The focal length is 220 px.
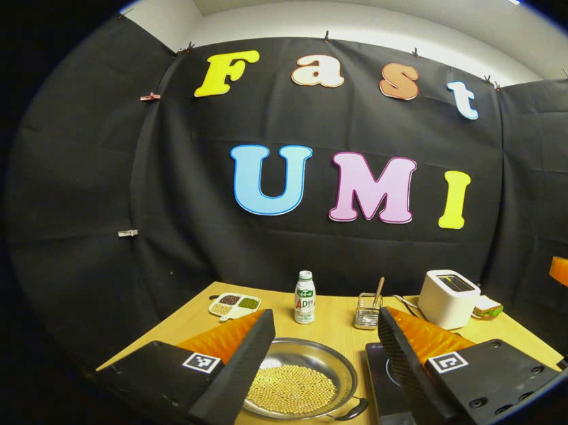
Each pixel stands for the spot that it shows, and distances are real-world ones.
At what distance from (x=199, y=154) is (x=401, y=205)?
0.873m

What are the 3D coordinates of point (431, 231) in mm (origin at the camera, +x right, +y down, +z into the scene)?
(605, 94, 748)

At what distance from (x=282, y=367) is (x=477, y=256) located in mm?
1002

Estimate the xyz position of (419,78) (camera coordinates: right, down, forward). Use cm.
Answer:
(60.8, -75.5, 70.6)

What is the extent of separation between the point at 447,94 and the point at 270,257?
47.91 inches

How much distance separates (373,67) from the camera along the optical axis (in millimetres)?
732

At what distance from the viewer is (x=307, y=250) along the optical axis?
0.847 m

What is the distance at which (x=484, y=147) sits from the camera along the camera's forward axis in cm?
67.5

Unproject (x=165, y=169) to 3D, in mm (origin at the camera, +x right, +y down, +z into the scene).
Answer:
(-553, -217, 879)

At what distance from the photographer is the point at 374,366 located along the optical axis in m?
0.328

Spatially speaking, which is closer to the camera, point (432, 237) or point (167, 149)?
point (432, 237)

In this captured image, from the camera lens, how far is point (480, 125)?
26.33 inches

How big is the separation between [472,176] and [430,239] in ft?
1.329

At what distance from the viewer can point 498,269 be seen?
64.8cm

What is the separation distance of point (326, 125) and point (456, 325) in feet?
3.103

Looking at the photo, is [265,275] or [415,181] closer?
[415,181]

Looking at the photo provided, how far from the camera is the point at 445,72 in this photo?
0.673 metres

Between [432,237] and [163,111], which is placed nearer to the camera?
[432,237]

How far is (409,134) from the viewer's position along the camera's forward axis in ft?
2.426

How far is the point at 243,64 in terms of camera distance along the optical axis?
824 mm

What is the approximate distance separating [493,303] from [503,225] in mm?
515
